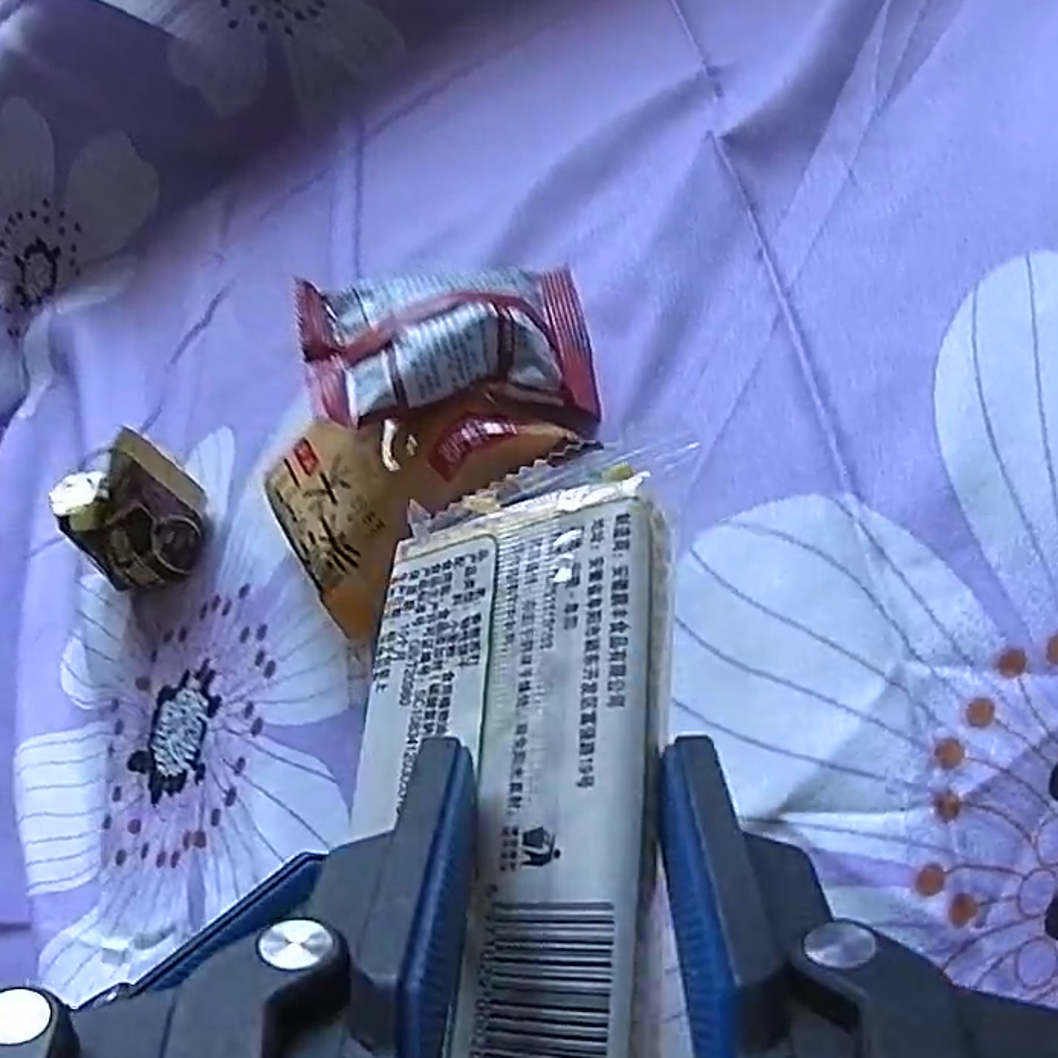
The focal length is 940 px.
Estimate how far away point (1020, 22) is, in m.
0.213
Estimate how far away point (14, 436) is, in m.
0.522
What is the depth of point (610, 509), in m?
0.133
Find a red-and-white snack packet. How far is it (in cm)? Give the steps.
Location: (401, 346)
Opposite edges: (301, 350), (590, 350)
Span in pixels = 590 − 301 = 289 px
True span ≈ 8.0 cm
Distance = focal length × true span / span in pixels = 940 × 8.0 / 289 = 26.0 cm
